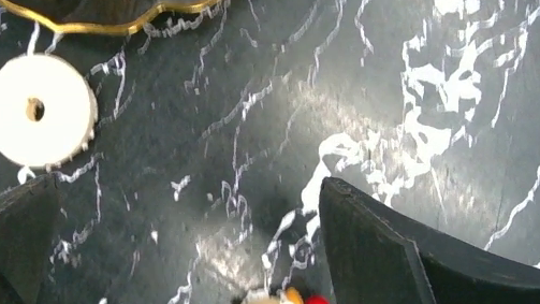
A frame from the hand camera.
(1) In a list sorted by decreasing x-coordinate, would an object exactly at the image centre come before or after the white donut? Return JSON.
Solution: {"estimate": "before"}
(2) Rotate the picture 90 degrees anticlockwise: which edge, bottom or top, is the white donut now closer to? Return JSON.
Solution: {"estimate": "bottom"}
